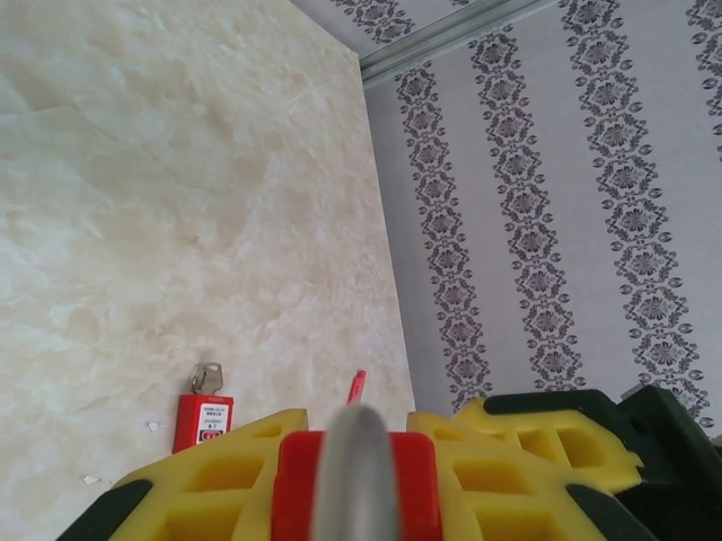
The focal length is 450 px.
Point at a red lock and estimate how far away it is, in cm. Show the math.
Location: (204, 411)
Endpoints: (179, 406), (231, 412)
Span in the image = √((231 - 179)² + (412 - 406)²) = 52 px
Actual span ≈ 4.1 cm
Depth = focal length · actual span / span in the image = 450 · 4.1 / 52 = 35.5 cm
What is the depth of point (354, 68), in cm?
72.4
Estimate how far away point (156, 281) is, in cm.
34.6
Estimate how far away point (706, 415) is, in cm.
55.4
